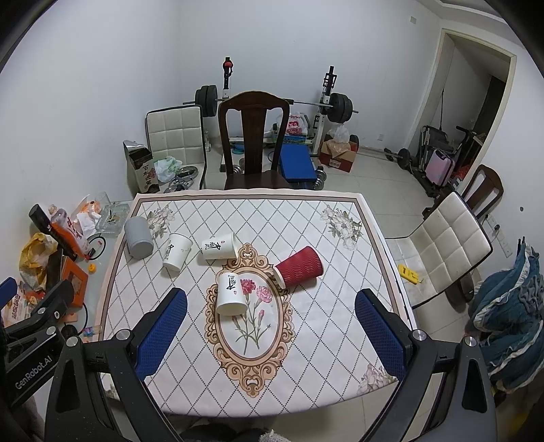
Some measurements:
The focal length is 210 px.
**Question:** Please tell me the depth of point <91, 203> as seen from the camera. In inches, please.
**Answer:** ~23.3 in

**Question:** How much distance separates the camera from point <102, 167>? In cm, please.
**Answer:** ~73.7 cm

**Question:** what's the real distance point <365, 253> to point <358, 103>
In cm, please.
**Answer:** ~227.2 cm

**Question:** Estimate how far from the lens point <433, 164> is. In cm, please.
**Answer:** ~205.0 cm

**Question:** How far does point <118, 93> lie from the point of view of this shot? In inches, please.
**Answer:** ~28.1 in

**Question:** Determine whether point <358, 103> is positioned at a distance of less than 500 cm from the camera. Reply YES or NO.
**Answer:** YES

